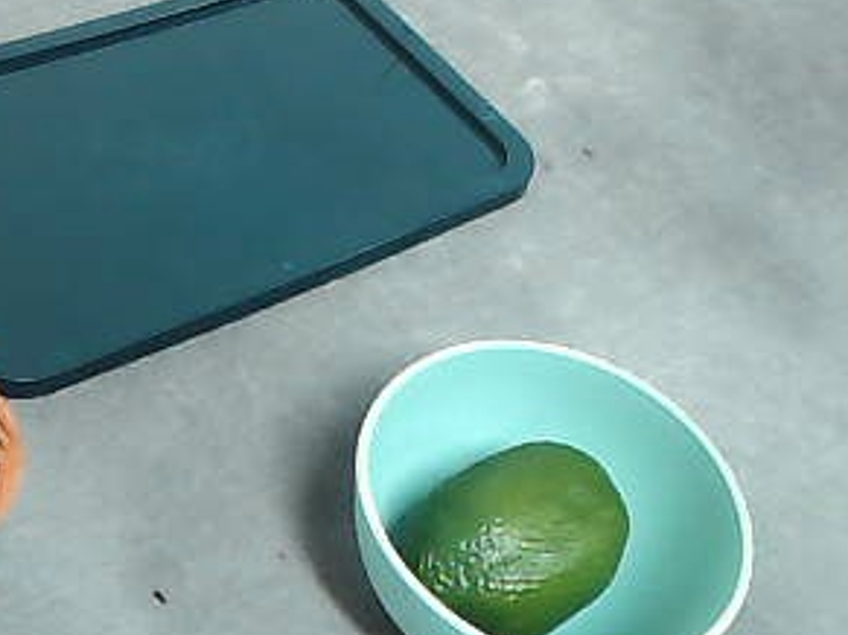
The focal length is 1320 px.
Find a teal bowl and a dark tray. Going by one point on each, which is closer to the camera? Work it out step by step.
Teal bowl: pixel (464, 403), depth: about 43.3 cm
Dark tray: pixel (97, 190), depth: about 50.9 cm
Depths: 43.3 < 50.9
Closer: teal bowl
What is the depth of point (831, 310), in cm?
54.9
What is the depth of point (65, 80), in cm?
54.6
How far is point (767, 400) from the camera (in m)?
0.512
